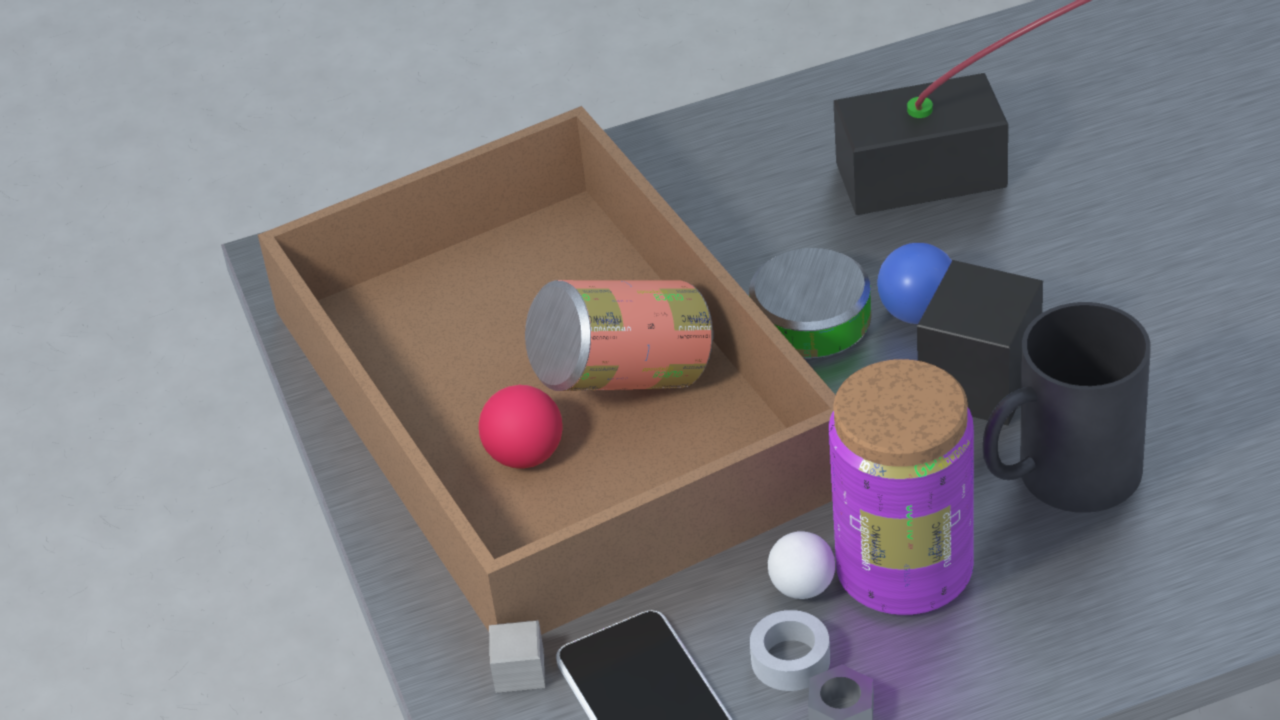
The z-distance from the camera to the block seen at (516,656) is 5 ft.
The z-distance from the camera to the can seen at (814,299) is 6 ft.
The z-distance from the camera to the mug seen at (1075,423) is 6 ft.
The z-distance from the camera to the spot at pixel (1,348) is 9 ft.
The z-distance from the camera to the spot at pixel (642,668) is 5 ft.
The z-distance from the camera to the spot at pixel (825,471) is 6 ft.
